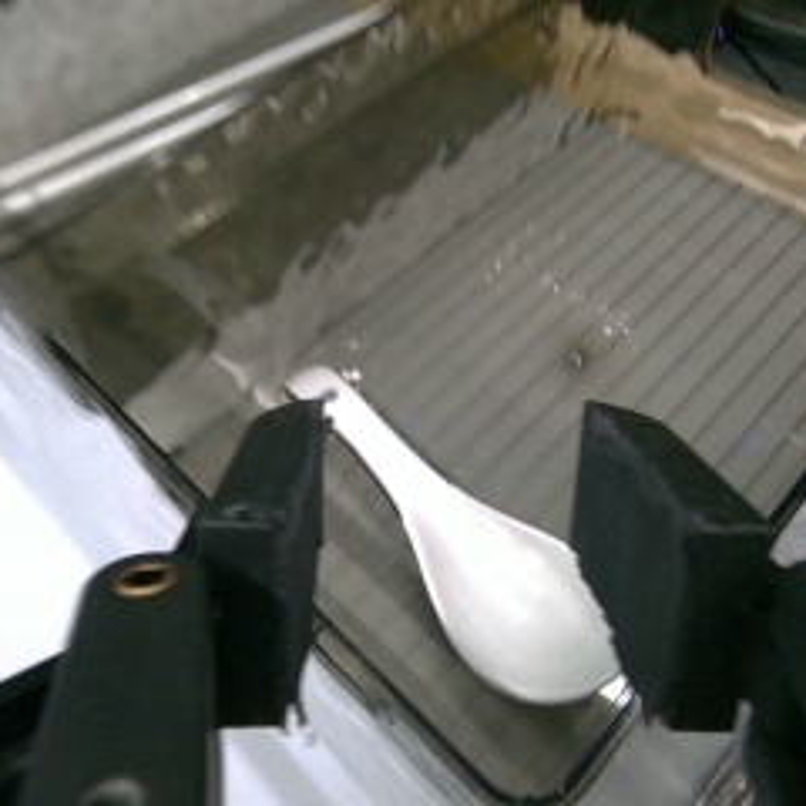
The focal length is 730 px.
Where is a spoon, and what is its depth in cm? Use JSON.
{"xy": [475, 572], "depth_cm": 19.2}
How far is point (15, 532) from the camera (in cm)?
22.9
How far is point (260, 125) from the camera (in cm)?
22.4
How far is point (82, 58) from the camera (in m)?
0.330
